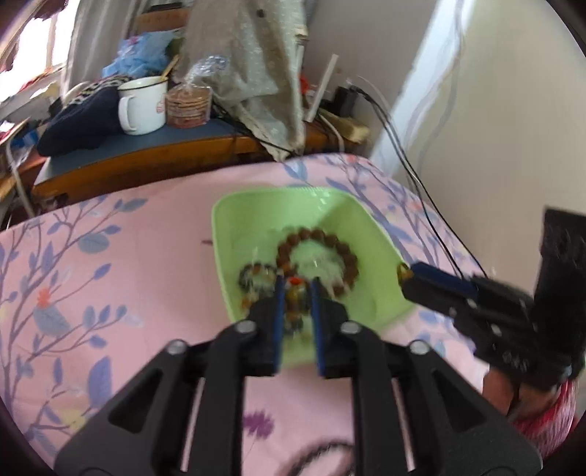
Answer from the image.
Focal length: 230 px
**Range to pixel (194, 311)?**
7.1 inches or so.

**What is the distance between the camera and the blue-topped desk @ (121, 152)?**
The depth is 9.7 inches.

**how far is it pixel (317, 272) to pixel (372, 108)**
Estimated: 15.8 inches.

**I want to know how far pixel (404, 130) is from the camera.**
That's 18.4 inches.

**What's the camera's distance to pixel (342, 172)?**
The camera is 16.6 inches from pixel (342, 172).

